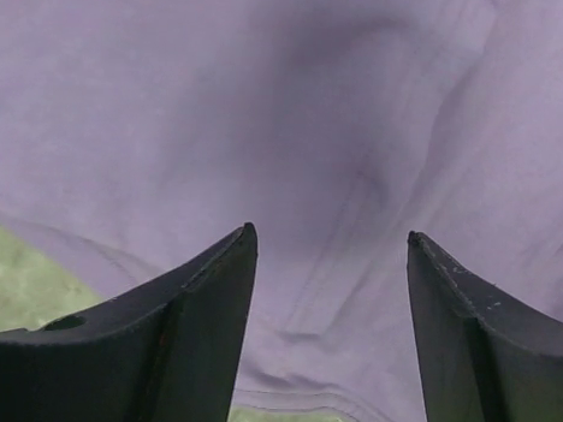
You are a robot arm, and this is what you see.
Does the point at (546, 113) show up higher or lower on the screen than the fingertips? higher
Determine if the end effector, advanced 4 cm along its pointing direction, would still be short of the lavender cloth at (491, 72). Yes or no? yes
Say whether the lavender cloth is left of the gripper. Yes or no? no
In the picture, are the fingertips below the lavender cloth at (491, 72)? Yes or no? yes
